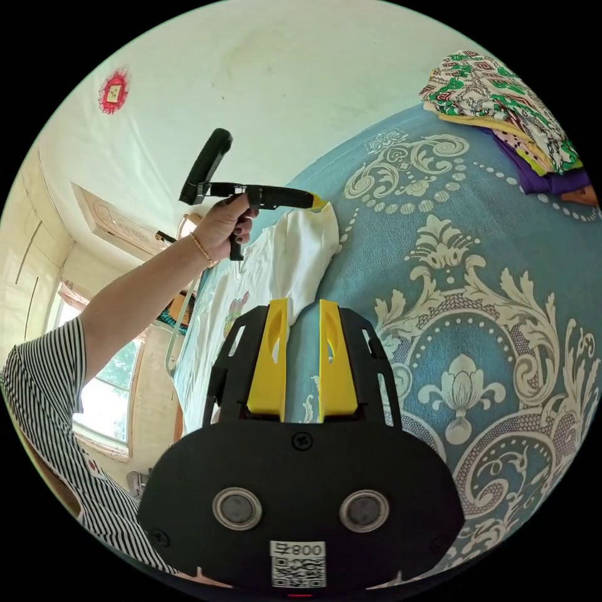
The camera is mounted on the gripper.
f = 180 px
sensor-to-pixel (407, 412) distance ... 0.115 m
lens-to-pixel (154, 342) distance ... 2.656 m
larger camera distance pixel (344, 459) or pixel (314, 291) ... pixel (314, 291)
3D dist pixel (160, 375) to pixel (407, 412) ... 4.125 m
